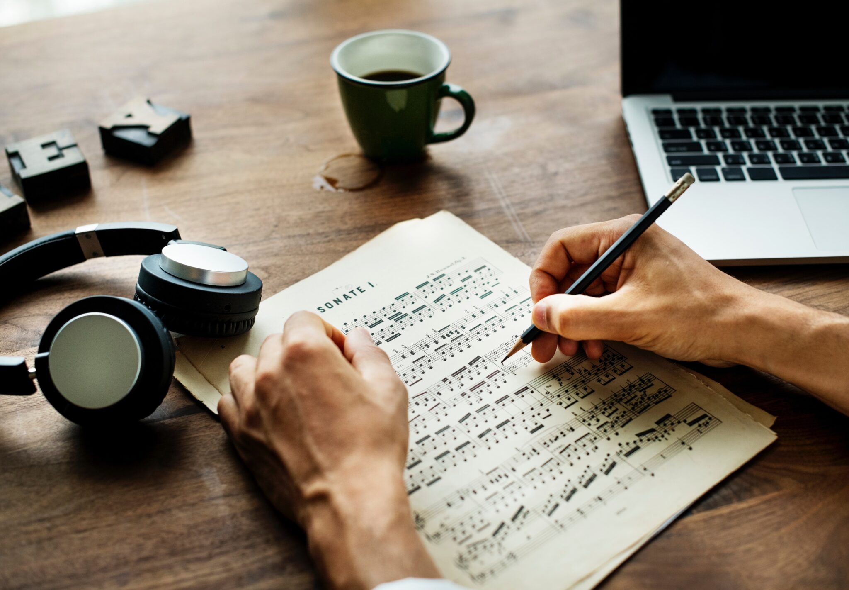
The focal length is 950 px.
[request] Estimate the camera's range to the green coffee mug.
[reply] 65.4 cm
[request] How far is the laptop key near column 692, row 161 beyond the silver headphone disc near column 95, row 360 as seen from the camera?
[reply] 16.8 cm
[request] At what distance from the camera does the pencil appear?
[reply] 55.0 cm
